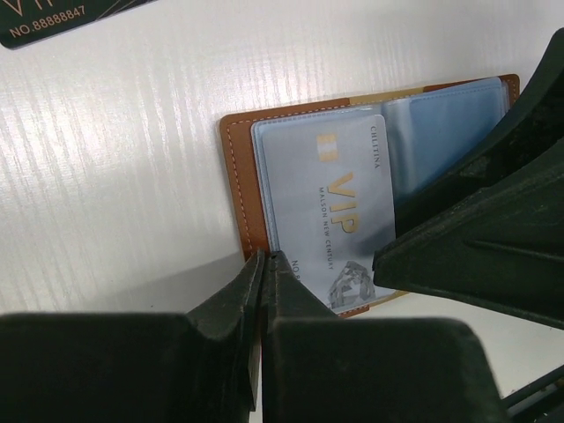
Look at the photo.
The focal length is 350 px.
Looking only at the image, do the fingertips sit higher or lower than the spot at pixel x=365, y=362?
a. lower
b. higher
b
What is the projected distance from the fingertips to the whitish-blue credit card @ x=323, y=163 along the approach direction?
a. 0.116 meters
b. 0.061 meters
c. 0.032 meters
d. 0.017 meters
c
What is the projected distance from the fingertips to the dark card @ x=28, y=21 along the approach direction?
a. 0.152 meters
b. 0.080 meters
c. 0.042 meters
c
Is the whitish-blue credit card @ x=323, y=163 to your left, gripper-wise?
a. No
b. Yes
a
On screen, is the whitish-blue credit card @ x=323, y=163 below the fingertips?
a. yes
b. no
b
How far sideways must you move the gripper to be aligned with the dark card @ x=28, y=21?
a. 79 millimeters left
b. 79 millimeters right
a
